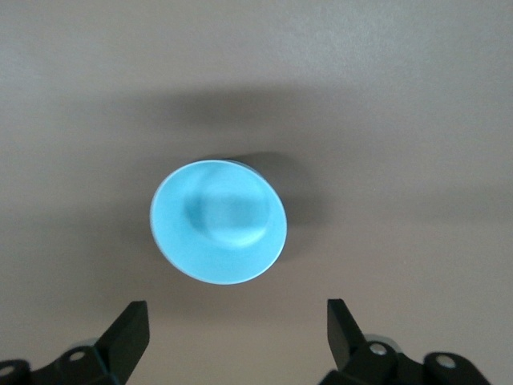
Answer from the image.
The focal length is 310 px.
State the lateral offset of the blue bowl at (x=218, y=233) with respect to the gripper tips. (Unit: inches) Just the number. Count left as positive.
1.1
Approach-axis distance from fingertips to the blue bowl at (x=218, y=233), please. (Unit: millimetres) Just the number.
153
